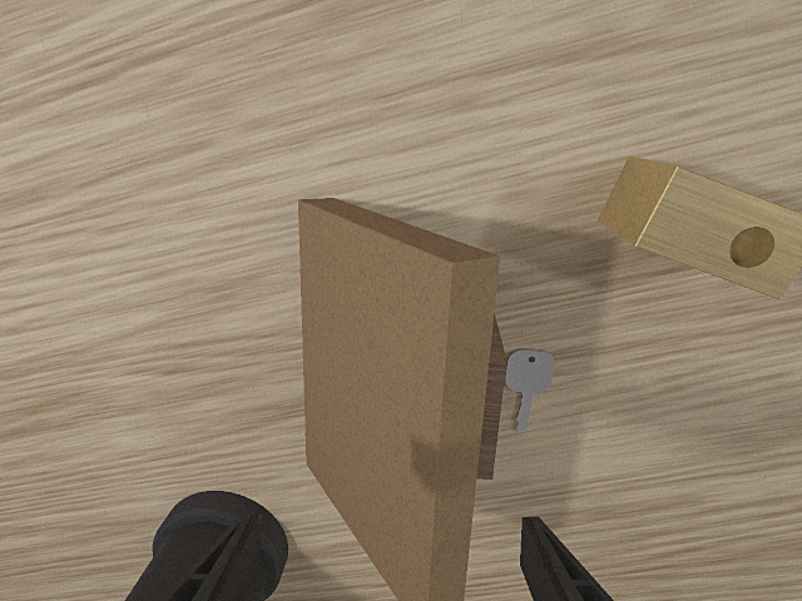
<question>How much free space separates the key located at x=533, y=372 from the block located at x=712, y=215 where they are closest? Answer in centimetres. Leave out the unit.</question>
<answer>8</answer>
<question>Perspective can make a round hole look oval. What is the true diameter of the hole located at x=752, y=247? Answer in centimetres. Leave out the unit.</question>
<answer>2</answer>
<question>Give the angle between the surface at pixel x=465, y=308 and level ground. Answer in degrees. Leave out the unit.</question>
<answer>36</answer>
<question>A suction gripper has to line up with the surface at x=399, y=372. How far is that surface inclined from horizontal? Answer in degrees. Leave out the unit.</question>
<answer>54</answer>
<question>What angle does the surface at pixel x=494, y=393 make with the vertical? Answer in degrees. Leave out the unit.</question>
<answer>90</answer>
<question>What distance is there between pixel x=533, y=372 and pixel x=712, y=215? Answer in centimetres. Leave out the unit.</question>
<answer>13</answer>
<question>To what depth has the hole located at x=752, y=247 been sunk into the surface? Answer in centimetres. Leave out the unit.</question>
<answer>1</answer>
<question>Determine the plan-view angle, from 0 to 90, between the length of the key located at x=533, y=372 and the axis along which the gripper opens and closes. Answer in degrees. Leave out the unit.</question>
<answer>88</answer>
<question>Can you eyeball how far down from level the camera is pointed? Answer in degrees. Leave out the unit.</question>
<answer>70</answer>
